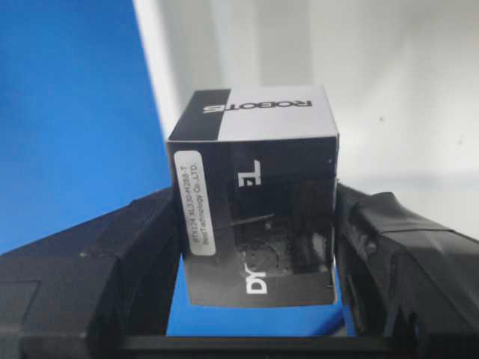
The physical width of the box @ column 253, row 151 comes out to 4 cm.
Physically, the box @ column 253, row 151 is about 7 cm in length.
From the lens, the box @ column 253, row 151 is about 13 cm away.
